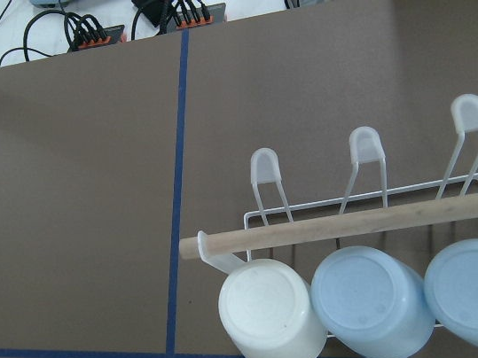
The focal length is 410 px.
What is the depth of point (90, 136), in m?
0.526
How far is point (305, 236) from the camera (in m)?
0.241
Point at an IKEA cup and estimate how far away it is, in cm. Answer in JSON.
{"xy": [269, 318], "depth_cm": 24.5}
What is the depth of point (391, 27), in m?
0.449
